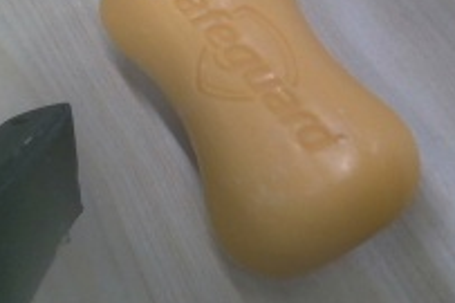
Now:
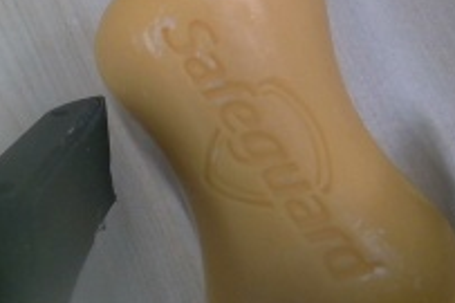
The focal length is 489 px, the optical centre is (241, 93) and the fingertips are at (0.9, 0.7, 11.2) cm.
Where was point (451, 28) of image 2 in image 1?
out of view
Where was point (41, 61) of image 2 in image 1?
[52, 38]
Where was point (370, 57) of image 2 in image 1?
[328, 10]
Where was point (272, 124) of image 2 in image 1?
[247, 39]
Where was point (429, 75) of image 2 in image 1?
[377, 20]
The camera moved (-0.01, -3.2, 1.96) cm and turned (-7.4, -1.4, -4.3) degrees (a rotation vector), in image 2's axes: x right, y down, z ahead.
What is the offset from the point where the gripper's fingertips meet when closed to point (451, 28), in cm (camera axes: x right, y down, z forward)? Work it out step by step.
In image 1: out of view, so can't triangulate
Estimated depth ~ 12.0 cm
Right of the camera = (x - centre x) * depth / focal length = (451 - 241) * 12.0 / 489 = 5.2 cm
Down from the camera = (y - centre y) * depth / focal length = (28 - 93) * 12.0 / 489 = -1.6 cm
From the fingertips = (right, down, depth) - fingertips = (5.2, -1.6, 12.0) - (0.9, 0.7, 11.2) = (4.3, -2.3, 0.8) cm
Is that point where the fingertips would close? no
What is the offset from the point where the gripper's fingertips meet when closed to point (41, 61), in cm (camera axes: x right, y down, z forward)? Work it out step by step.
In image 1: (52, 38)
Lens distortion: small
Without the rotation = (52, 38) rotated by (7.4, 1.4, 4.3) degrees = (68, -40)
Disparity in y = -40 - 61 = -101 px
Pixels from centre = -40 - 93 = -133 px
Depth = (focal length * move down - pixels from centre * move ahead) / disparity = (489 * (-3.2) - (-133) * 1.96) / (-101) = (-1564.8 - (-260.68)) / (-101) = -1304.12 / (-101) = 12.9 cm
Right of the camera = (x - centre x) * depth / focal length = (41 - 241) * 12.9 / 489 = -5.3 cm
Down from the camera = (y - centre y) * depth / focal length = (61 - 93) * 12.9 / 489 = -0.8 cm
From the fingertips = (right, down, depth) - fingertips = (-5.3, -0.8, 12.9) - (0.9, 0.7, 11.2) = (-6.2, -1.5, 1.7) cm
Is that point where the fingertips would close? no
